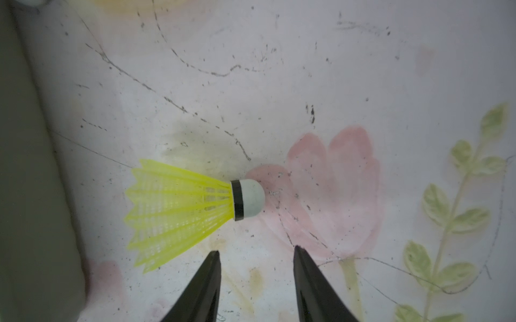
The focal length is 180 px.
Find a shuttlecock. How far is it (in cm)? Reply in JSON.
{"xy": [185, 204], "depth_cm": 14.2}
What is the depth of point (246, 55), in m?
0.14
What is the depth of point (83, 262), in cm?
15.2
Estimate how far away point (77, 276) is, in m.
0.14
